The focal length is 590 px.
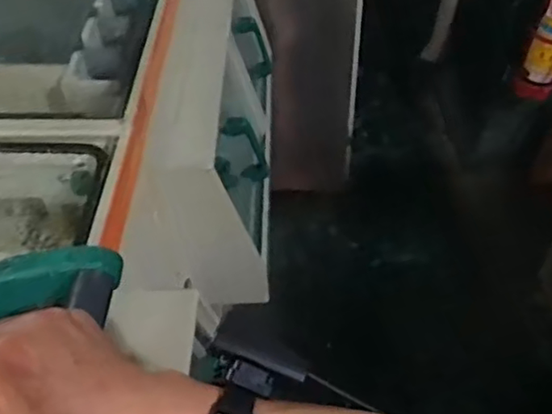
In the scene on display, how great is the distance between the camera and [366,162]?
2269 millimetres

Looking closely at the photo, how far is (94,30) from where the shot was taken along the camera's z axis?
946 millimetres

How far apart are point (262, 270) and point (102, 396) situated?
2.415 ft

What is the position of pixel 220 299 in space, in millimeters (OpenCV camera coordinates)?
(-96, 169, 1095)

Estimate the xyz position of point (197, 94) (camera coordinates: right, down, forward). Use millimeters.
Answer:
(-128, -190, 1022)

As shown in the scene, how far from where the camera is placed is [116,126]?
699mm

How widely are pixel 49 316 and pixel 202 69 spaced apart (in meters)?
0.704

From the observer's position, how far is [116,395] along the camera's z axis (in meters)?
0.371

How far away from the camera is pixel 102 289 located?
1.583 ft

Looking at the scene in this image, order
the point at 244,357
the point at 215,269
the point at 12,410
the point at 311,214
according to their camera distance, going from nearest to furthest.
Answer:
1. the point at 12,410
2. the point at 244,357
3. the point at 215,269
4. the point at 311,214

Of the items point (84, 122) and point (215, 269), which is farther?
point (215, 269)

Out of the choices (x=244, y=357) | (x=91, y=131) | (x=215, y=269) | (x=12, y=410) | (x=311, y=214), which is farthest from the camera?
(x=311, y=214)

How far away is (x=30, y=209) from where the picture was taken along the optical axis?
0.839 metres

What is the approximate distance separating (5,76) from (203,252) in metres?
0.411

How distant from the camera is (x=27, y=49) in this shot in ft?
2.856

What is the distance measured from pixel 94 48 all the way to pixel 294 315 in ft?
4.415

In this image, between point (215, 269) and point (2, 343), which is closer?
point (2, 343)

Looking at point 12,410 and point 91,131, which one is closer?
point 12,410

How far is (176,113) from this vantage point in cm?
101.0

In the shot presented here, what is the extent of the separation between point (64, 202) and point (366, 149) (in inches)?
63.17

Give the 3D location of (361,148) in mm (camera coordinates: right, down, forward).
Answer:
(339, -225, 2260)

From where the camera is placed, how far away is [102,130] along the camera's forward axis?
0.693 metres

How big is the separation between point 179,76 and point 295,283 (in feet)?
4.064
